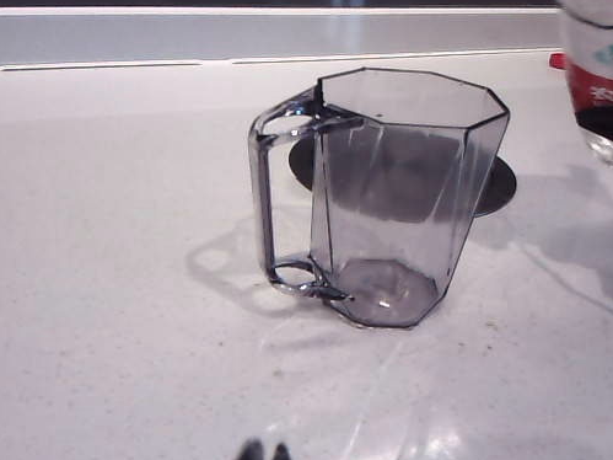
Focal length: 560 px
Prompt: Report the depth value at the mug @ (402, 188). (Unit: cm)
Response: 21.8 centimeters.

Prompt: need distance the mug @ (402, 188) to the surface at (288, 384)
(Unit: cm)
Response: ~9.1 centimeters

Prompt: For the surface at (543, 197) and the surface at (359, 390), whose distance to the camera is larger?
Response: Probably the surface at (543, 197).

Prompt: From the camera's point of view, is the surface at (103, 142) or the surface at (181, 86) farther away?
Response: The farther one is the surface at (181, 86).

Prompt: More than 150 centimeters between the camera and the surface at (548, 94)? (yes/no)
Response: no

